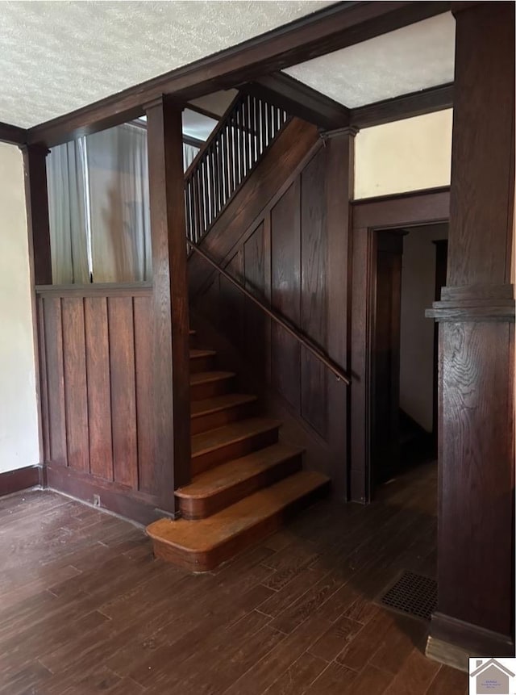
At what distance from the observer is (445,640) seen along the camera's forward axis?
6.81 feet

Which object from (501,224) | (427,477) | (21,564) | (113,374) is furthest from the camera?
(427,477)

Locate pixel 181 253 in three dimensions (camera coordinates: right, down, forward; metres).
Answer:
(-0.46, -0.56, 3.01)

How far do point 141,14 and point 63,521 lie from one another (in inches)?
117

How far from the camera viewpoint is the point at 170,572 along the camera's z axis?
274cm

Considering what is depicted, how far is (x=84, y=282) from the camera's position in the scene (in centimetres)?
443

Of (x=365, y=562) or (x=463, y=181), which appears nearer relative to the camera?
(x=463, y=181)

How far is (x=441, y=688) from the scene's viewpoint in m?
1.92

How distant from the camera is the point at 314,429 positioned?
385cm

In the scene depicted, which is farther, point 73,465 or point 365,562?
point 73,465

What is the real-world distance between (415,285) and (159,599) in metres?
3.78

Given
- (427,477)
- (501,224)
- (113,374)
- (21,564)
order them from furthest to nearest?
(427,477) > (113,374) > (21,564) > (501,224)

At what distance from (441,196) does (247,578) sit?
2.51 meters

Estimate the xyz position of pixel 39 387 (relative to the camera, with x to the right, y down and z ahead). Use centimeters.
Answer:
(-171, 31, 396)

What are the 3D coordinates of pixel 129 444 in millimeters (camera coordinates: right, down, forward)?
(-855, 643, 3357)

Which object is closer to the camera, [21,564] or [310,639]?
[310,639]

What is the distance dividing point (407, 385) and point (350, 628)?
3.25 meters

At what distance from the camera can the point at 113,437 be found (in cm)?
346

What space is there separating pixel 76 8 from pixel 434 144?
2105 millimetres

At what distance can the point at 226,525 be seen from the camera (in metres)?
2.97

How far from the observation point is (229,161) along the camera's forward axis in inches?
170

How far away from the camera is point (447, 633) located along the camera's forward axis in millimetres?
2070

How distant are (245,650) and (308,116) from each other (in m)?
3.00
